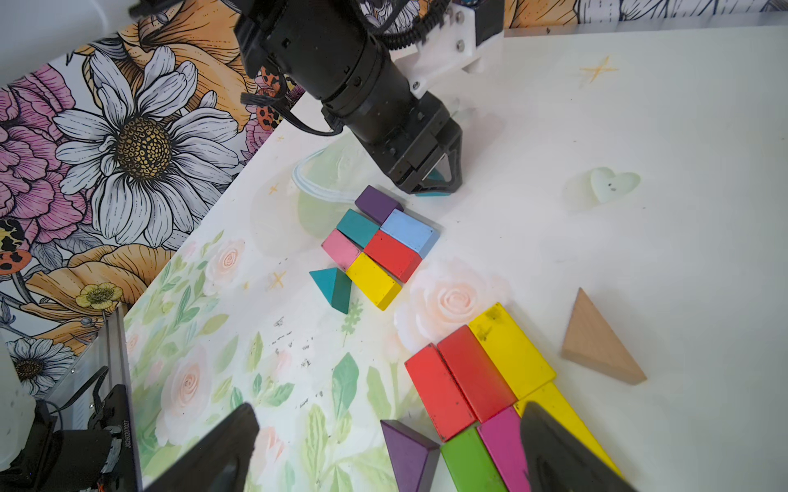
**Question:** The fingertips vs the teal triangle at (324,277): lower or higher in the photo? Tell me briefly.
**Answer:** In the photo, the fingertips appear lower than the teal triangle at (324,277).

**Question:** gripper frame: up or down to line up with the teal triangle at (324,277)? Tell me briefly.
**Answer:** Move down.

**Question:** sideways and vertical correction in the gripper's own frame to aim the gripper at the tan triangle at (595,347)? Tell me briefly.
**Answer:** You'd move 4.9 in to the right and 1.3 in down.

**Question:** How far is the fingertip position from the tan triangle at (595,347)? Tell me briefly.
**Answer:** Around 5.7 in to the tan triangle at (595,347).

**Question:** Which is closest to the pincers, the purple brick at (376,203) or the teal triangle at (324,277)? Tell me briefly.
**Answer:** My pick is the teal triangle.

